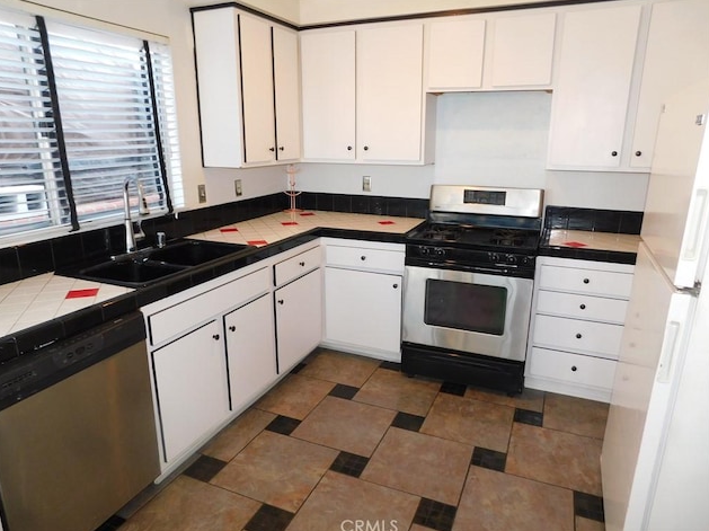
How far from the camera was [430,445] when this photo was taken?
249cm

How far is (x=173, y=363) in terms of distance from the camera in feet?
6.97

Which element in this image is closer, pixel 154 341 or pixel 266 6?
pixel 154 341

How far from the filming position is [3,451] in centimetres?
146

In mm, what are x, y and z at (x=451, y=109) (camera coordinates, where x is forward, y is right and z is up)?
(3397, 685, 1099)

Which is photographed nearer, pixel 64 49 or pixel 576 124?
pixel 64 49

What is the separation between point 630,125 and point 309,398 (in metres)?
2.46

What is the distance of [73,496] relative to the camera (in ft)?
5.63

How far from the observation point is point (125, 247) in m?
2.56

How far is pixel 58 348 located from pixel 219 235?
149cm

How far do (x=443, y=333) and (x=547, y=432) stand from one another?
0.80 m

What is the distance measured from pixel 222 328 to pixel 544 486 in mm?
1708

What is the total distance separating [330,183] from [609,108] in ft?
6.59

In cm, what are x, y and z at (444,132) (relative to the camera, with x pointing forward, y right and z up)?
(345, 65, 95)

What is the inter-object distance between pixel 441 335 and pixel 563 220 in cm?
116

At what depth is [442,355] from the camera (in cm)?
306

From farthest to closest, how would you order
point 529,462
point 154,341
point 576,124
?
point 576,124
point 529,462
point 154,341

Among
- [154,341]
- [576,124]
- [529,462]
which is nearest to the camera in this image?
[154,341]

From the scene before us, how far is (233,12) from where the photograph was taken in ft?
9.02

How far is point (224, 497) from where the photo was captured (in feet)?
6.96

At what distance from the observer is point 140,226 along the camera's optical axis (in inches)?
104

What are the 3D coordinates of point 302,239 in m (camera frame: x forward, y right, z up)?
(3.08, -0.33, 0.17)

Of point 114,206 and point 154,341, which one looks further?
point 114,206
